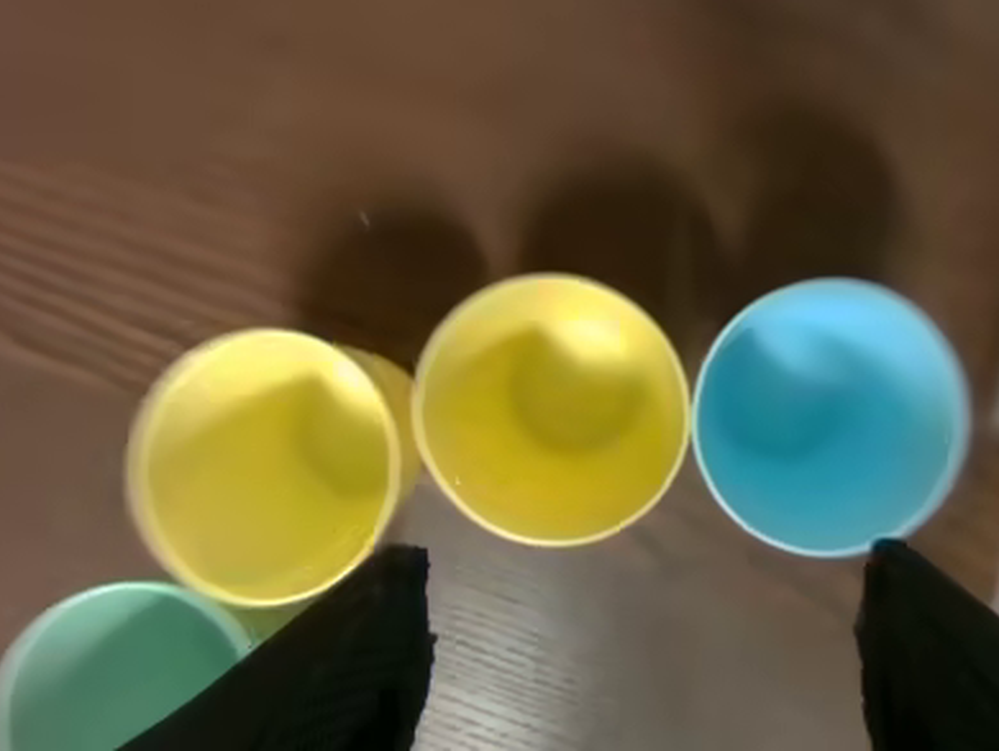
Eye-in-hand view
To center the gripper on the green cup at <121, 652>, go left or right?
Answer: left
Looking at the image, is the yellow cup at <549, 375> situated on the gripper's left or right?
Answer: left
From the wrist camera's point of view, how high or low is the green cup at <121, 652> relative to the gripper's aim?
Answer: 14.7 centimeters down
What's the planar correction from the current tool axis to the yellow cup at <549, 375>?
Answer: 2.9 centimeters left / 9.7 centimeters down
